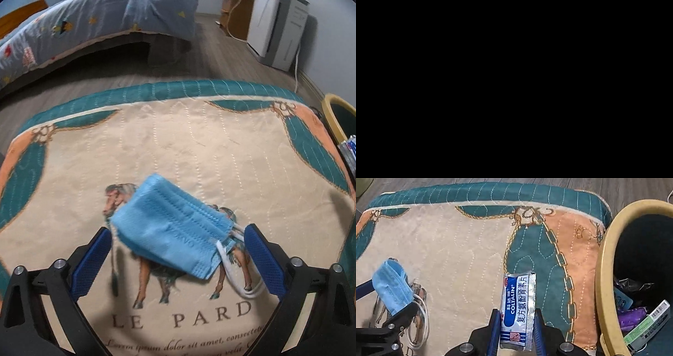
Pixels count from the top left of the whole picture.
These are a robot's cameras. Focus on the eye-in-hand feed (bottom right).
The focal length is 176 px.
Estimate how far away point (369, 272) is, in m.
0.230
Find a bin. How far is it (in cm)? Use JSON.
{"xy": [607, 268], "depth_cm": 15.1}
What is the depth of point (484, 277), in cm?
19.5
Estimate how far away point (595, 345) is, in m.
0.155
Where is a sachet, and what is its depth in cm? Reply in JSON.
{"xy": [517, 311], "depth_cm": 11.6}
